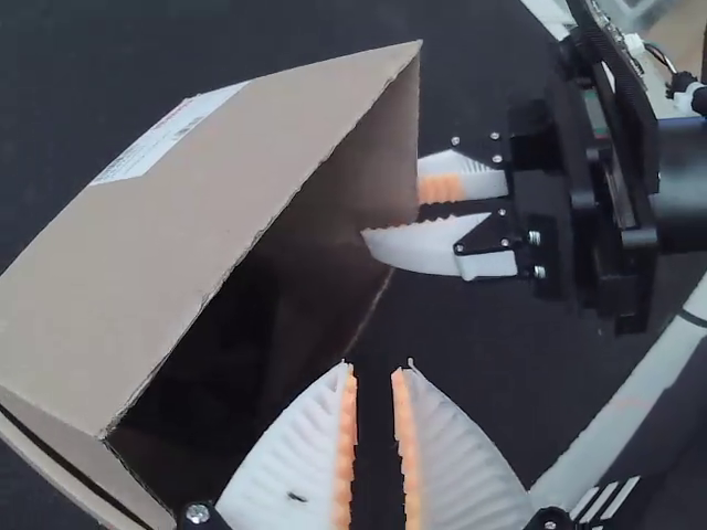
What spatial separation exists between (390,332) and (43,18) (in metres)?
0.336

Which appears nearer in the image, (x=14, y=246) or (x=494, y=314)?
(x=14, y=246)

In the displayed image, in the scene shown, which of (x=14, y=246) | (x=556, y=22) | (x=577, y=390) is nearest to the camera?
(x=14, y=246)

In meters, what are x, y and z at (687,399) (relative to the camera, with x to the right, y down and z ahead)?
(0.274, 0.110, 0.471)

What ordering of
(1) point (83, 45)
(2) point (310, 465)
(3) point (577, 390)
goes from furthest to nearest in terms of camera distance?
(3) point (577, 390) > (1) point (83, 45) > (2) point (310, 465)

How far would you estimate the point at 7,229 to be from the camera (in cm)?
27.0

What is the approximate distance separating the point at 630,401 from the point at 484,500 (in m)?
0.383

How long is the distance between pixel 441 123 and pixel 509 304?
159mm

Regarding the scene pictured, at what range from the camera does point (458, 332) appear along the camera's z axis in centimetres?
38.3

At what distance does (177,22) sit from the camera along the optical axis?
39.2 centimetres

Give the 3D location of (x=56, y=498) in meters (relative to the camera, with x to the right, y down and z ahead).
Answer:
(-0.151, 0.103, 0.226)

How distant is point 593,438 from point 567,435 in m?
0.027

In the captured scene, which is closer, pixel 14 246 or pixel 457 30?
pixel 14 246

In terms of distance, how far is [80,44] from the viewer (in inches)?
13.48

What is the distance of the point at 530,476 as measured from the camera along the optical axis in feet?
1.175

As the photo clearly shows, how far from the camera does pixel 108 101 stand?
0.335 metres

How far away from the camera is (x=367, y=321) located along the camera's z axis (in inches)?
13.89

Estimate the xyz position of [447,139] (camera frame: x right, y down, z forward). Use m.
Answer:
(0.052, -0.107, 0.468)

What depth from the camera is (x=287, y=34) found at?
44.0cm

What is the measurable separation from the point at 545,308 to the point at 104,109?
0.334 m

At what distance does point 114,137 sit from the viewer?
326 millimetres

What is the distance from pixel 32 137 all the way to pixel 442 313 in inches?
11.13
